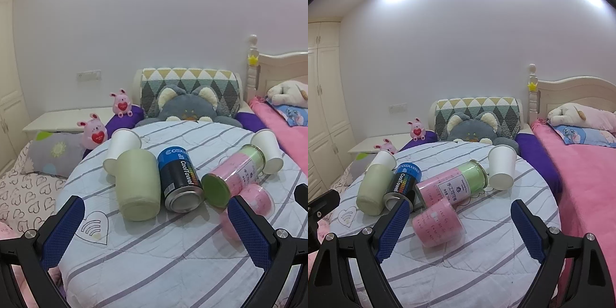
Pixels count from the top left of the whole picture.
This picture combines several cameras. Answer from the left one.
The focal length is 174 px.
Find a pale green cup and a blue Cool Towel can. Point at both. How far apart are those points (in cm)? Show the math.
Pale green cup: at (137, 185), depth ≈ 24.2 cm
Blue Cool Towel can: at (181, 179), depth ≈ 24.9 cm
Gap in the image plane ≈ 6.4 cm
Depth gap = 24.9 - 24.2 = 0.7 cm
Total distance = √(gap in the image plane² + depth gap²) = √(6.4² + 0.7²) = 6.4 cm
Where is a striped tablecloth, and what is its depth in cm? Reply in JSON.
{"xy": [164, 260], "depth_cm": 19.5}
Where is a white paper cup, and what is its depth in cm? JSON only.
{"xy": [122, 145], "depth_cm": 33.7}
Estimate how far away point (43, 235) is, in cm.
6.4
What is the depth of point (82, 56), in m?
1.183
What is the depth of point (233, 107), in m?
1.005
